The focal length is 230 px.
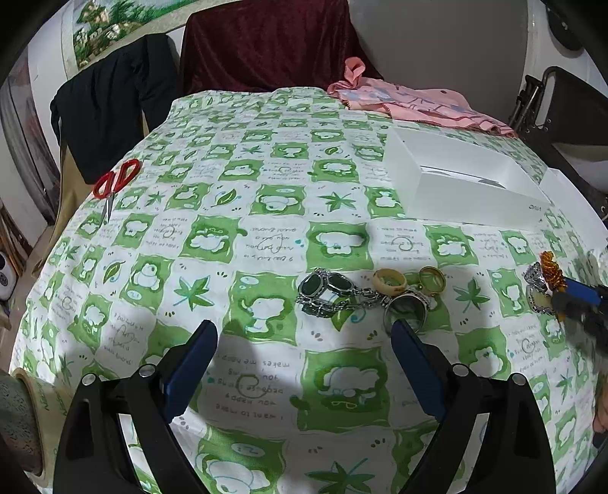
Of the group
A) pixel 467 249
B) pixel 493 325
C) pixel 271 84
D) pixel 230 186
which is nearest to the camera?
pixel 493 325

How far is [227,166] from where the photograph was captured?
235mm

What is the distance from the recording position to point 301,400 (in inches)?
3.96

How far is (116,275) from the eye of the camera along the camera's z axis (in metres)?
0.145

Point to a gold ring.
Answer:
(432, 279)

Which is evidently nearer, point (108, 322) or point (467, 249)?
point (108, 322)

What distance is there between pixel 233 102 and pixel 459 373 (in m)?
0.565

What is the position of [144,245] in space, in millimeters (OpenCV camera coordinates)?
(-137, -12, 165)

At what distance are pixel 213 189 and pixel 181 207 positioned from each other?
1.40 inches

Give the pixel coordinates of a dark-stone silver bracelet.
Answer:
(327, 291)

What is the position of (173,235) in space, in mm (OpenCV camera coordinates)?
(-109, -19, 170)

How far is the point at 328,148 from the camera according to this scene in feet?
0.840

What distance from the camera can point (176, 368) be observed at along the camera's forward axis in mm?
70

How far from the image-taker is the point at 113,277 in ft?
0.473

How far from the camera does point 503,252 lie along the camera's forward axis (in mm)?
156

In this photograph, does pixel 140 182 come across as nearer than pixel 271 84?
Yes

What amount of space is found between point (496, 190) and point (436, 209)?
63 millimetres

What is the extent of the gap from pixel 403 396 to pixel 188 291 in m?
0.143

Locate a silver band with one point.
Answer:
(407, 308)

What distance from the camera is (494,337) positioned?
0.366ft

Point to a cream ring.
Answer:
(390, 281)

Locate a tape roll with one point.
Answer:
[23,418]
